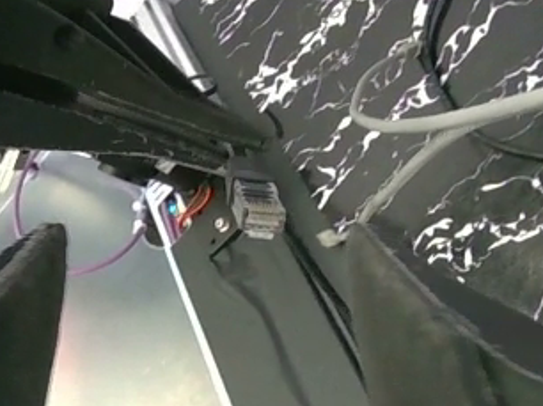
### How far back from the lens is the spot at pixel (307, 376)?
57.7 cm

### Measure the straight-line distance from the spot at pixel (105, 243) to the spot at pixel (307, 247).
29.7 cm

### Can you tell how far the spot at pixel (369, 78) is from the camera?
62.8 cm

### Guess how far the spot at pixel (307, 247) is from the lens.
62.3 cm

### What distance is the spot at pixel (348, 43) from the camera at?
65.5 cm

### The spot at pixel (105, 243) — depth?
81.4 cm

